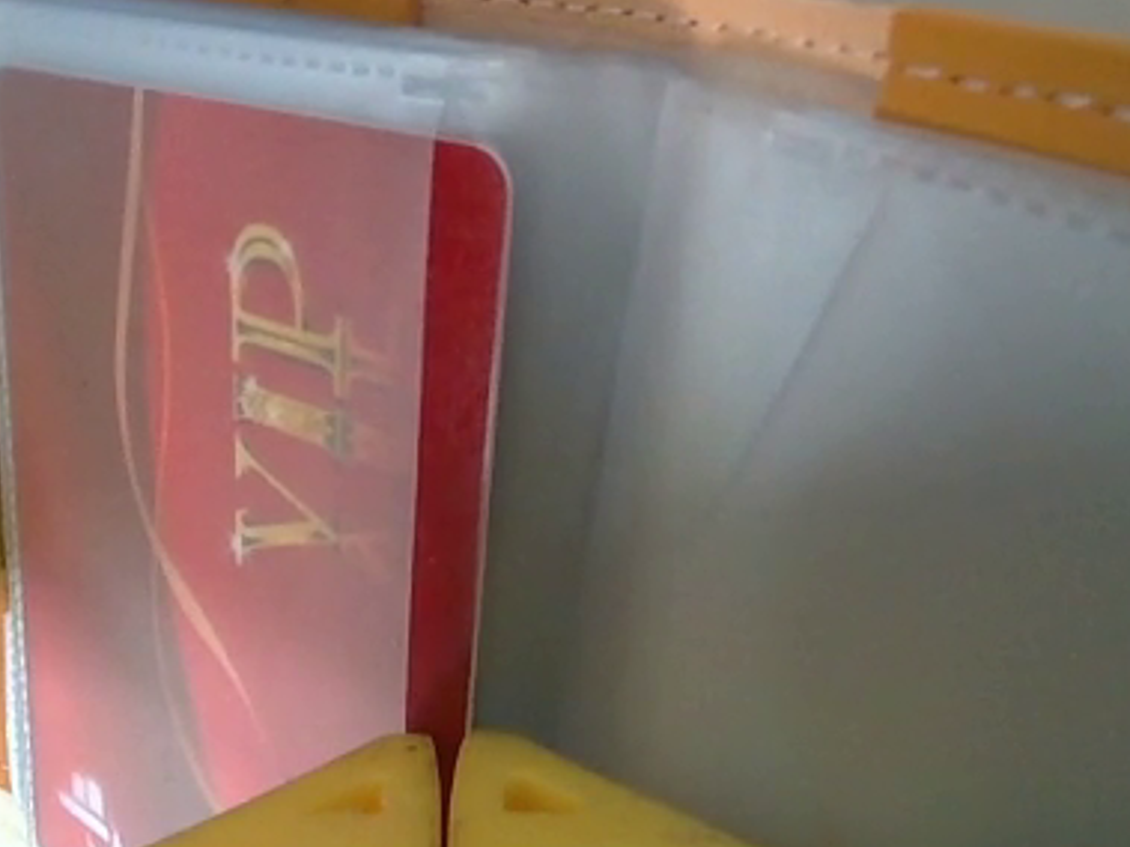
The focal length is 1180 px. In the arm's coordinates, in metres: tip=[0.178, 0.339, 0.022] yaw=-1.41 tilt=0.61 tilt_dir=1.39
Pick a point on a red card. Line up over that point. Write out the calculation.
Red card: pixel (251, 296)
Where the gripper would land: (508, 743)
Offset right in the picture ≈ -0.018 m
Offset up in the picture ≈ 0.039 m
Picture right, in the arm's axes = (cos(yaw), sin(yaw)) = (cos(-1.41), sin(-1.41)) = (0.160, -0.987)
Picture up, in the arm's axes = (-sin(yaw), cos(yaw)) = (0.987, 0.160)
Move = offset right * picture right + offset up * picture up = -0.018 * (0.160, -0.987) + 0.039 * (0.987, 0.160) = (0.036, 0.024) m
Target = tip + move = (0.178, 0.339) + (0.036, 0.024) = (0.214, 0.363) m
Distance to move = sqrt(0.036^2 + 0.024^2) = 0.043 m
Lined up to begin with (within 0.02 m)? 0.043 >= 0.02, so no
